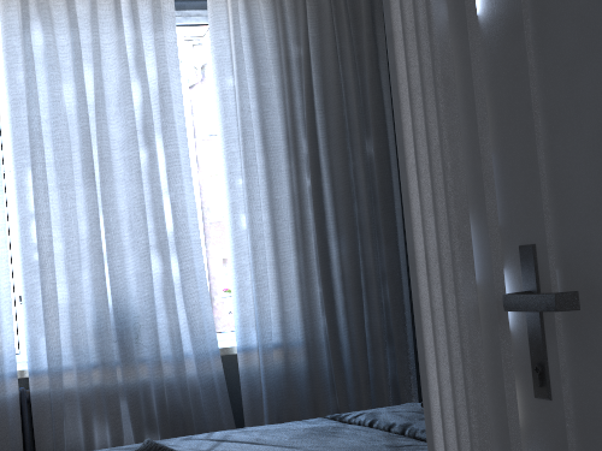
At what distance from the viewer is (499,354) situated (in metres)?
1.53

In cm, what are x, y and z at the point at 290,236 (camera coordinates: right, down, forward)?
(-5, 5, 535)

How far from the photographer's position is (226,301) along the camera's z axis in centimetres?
566

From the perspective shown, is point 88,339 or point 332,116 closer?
point 88,339

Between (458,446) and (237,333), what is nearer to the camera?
(458,446)

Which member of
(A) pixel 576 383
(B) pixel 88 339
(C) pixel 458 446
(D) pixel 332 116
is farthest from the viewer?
(D) pixel 332 116

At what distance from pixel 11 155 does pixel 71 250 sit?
0.53m

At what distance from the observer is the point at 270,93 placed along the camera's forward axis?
532 cm

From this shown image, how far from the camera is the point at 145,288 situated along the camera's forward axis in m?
5.04

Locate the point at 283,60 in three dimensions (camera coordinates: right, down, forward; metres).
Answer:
(-0.09, -0.83, 5.38)

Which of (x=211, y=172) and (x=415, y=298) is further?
(x=211, y=172)

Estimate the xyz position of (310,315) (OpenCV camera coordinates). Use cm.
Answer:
(4, 45, 531)

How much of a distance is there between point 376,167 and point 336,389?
114 centimetres

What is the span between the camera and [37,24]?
198 inches

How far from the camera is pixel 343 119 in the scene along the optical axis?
214 inches

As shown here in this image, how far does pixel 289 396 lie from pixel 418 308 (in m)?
3.74

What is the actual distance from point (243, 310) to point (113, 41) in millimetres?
1456

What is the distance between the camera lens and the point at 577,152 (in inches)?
53.6

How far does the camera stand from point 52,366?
488 centimetres

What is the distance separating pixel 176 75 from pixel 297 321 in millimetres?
1362

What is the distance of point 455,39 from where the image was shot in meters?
1.58

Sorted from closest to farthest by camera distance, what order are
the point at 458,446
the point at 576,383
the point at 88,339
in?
the point at 576,383 → the point at 458,446 → the point at 88,339

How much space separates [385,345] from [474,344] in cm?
387
